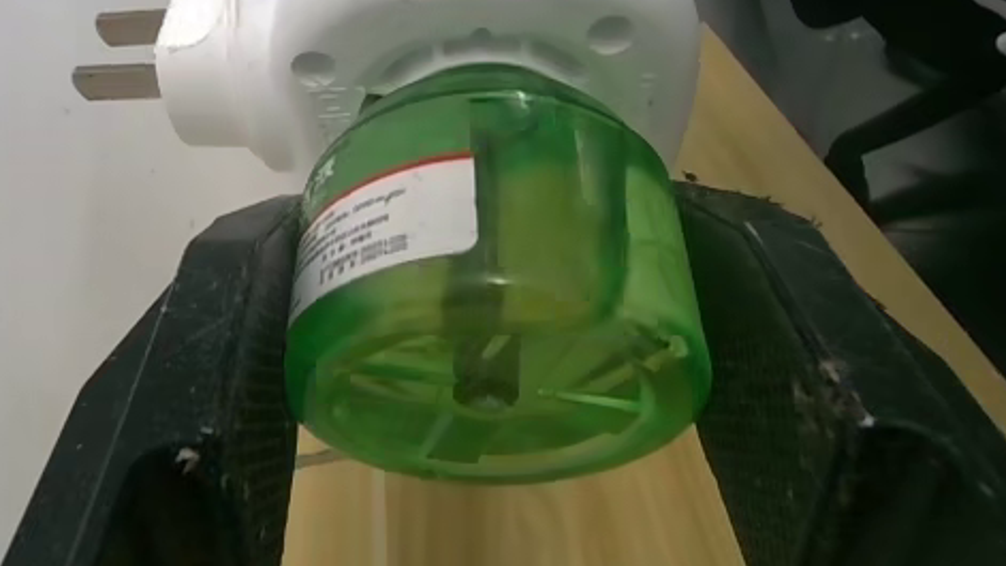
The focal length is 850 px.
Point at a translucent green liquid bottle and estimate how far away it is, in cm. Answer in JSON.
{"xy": [496, 312], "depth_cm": 7.0}
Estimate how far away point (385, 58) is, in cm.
9.5
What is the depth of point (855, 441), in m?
0.06
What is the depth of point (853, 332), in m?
0.07
